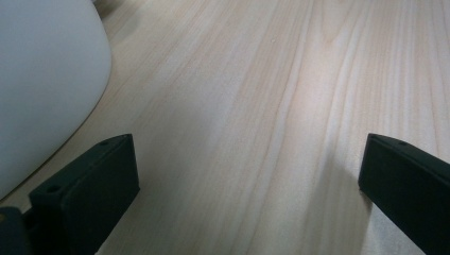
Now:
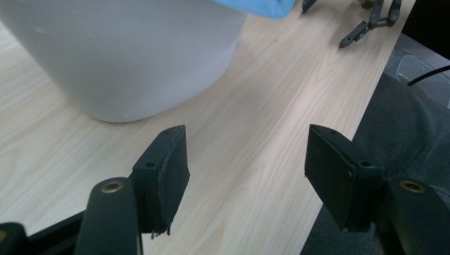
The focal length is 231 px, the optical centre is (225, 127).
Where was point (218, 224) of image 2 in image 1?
out of view
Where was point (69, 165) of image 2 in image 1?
out of view
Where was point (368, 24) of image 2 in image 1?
out of view
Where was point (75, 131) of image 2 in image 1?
out of view
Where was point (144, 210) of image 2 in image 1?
on the gripper
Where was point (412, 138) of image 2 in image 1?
out of view
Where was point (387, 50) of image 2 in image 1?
out of view
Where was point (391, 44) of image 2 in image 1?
out of view
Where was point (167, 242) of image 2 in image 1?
out of view
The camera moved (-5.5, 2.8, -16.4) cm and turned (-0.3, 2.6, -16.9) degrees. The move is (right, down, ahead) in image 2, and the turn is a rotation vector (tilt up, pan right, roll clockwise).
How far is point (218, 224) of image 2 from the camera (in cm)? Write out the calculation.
Same point in image 1: out of view, so can't triangulate
Estimated depth ~ 20.5 cm
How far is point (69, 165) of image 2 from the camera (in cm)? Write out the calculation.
Same point in image 1: out of view, so can't triangulate
Estimated depth ~ 20.3 cm
